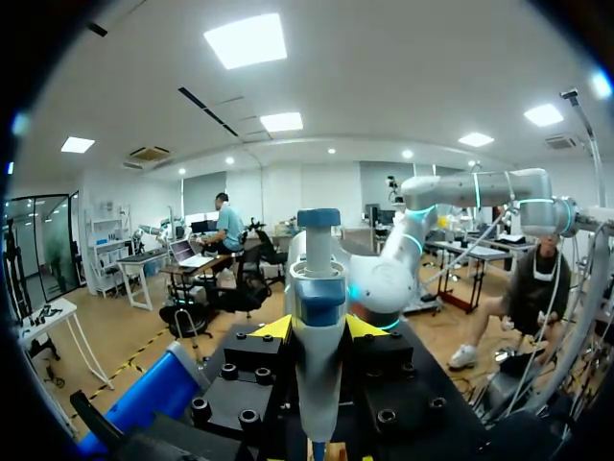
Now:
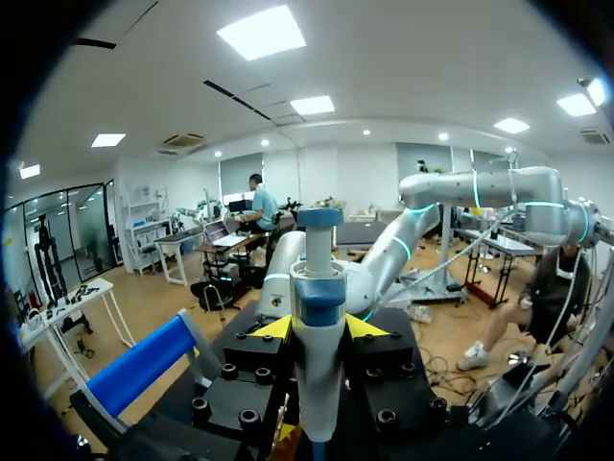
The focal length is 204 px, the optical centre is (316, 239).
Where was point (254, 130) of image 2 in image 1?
[220, 146]
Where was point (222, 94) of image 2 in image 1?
[194, 105]
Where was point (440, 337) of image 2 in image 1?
hidden
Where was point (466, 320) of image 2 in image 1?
[445, 327]
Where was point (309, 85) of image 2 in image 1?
[281, 101]
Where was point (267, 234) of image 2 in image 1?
[233, 255]
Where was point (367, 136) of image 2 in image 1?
[332, 155]
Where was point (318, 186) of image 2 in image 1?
[281, 207]
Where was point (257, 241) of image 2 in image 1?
[223, 262]
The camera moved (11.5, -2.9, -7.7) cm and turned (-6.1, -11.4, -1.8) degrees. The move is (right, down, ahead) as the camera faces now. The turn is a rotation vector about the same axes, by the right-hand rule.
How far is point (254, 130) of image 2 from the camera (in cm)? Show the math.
Match in image 1: (220, 146)
Lens distortion: too large to triangulate
Depth ≈ 360.0 cm
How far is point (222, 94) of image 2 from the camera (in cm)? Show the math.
Match in image 1: (194, 105)
Lens distortion: too large to triangulate
Depth ≈ 188.5 cm
